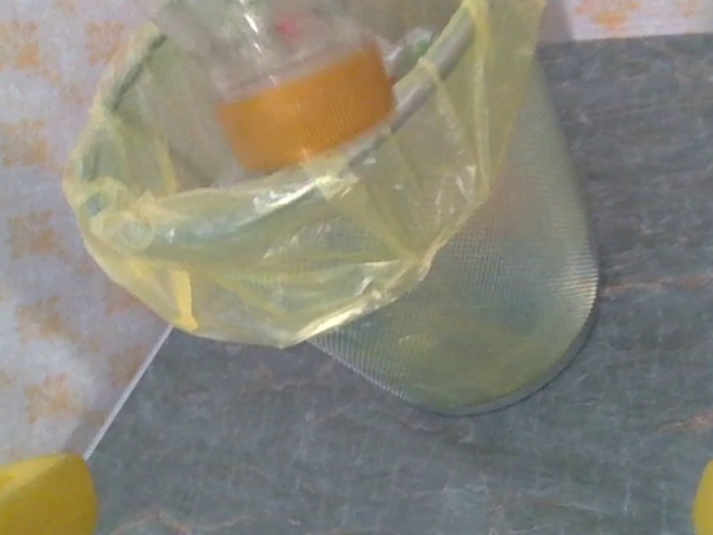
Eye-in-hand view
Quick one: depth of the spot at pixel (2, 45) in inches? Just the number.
23.9

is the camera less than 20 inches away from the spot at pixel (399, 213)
Yes.

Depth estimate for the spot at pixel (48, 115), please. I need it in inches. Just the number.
25.5

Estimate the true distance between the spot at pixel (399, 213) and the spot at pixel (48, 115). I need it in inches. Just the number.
21.6

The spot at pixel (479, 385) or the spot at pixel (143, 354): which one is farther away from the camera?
spot at pixel (143, 354)

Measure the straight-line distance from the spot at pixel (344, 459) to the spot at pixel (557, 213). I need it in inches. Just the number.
10.5

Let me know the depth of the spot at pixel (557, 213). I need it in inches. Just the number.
13.3

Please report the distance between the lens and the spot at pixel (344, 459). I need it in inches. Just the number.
19.1

